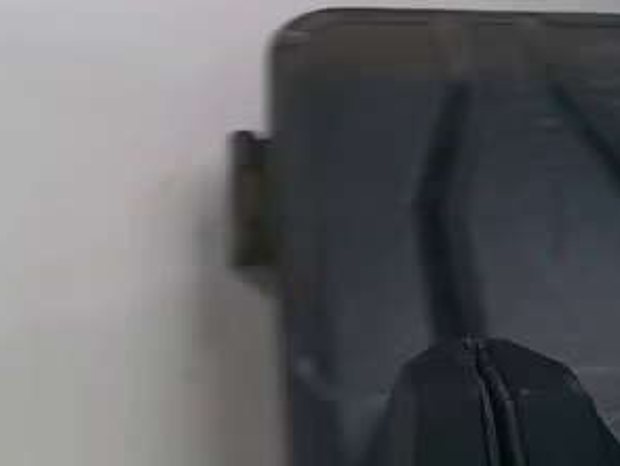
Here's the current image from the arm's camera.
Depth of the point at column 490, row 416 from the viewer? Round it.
~7 cm.
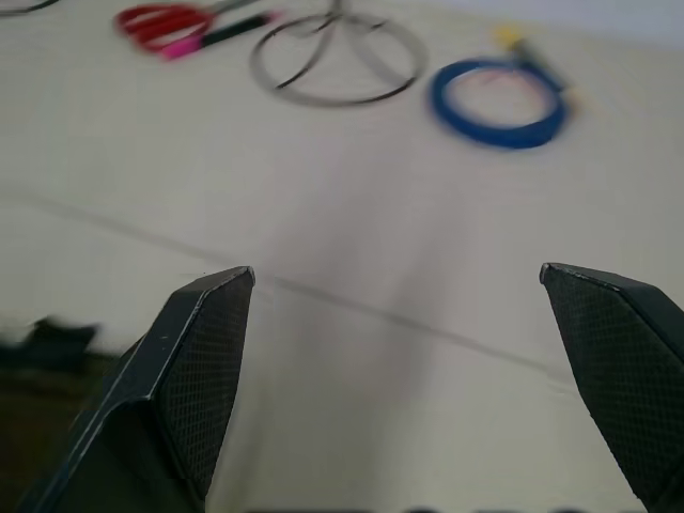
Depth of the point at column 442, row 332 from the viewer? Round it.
~24 cm.
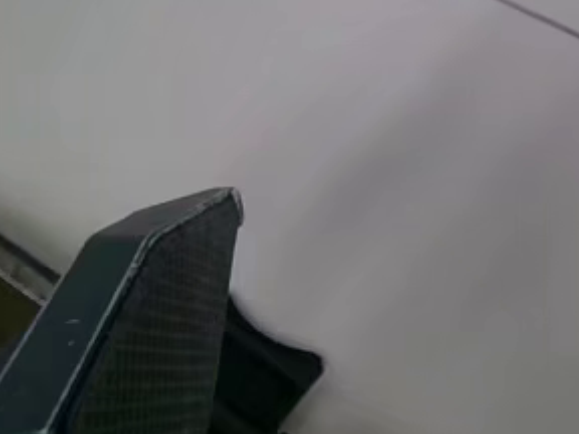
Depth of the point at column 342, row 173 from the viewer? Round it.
~21 cm.
